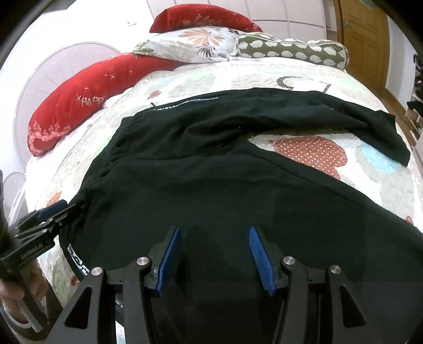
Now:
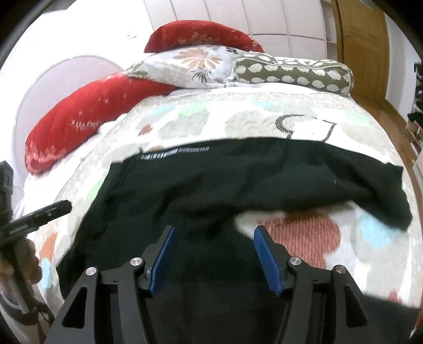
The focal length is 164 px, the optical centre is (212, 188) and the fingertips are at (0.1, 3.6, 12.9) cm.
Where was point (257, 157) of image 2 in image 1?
[262, 98]
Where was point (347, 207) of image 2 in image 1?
[348, 137]
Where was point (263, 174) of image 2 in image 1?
[268, 106]
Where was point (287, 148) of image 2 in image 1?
[288, 95]
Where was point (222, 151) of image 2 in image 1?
[230, 97]
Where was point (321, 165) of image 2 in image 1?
[319, 104]
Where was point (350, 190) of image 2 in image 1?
[347, 119]
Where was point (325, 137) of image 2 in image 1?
[322, 91]
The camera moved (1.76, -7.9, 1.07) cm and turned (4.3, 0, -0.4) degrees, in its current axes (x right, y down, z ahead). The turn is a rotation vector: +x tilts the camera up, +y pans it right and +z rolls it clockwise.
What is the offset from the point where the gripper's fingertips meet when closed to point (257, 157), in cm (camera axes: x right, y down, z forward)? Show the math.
In image 1: (262, 98)
Lens distortion: too large to triangulate
Depth by eye: about 21.2 cm
Right of the camera: about 6.1 cm
Down from the camera: about -4.1 cm
Offset = (right, down, depth) - fingertips = (6.1, -4.1, 21.2) - (0.1, 3.6, 12.9) = (6.0, -7.7, 8.3) cm
Between the fingers? no
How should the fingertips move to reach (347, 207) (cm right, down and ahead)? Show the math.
In image 1: (348, 137)
Lens distortion: too large to triangulate
Depth by eye: about 14.7 cm
Right of the camera: about 16.4 cm
Down from the camera: about 2.4 cm
Offset = (right, down, depth) - fingertips = (16.4, 2.4, 14.7) - (0.1, 3.6, 12.9) = (16.3, -1.2, 1.8) cm
Between the fingers? no
